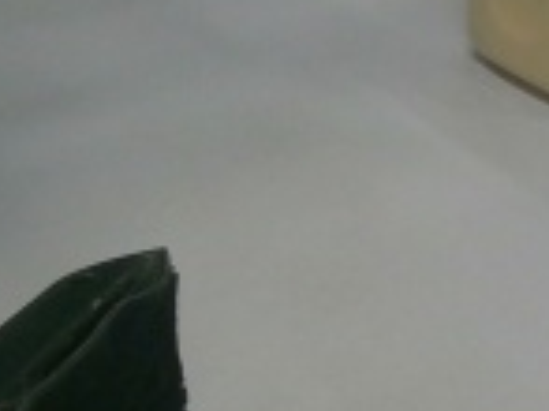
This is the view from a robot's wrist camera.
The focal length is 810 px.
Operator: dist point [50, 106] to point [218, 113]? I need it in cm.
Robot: 7.4 centimetres
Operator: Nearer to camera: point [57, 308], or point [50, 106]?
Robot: point [57, 308]
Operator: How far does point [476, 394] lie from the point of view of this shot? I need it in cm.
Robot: 22.0 centimetres
